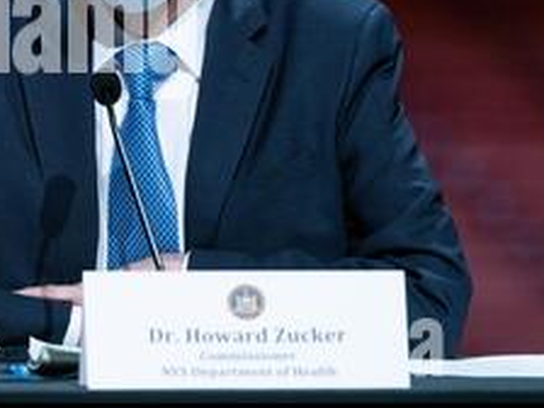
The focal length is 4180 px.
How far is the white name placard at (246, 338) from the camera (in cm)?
404.3
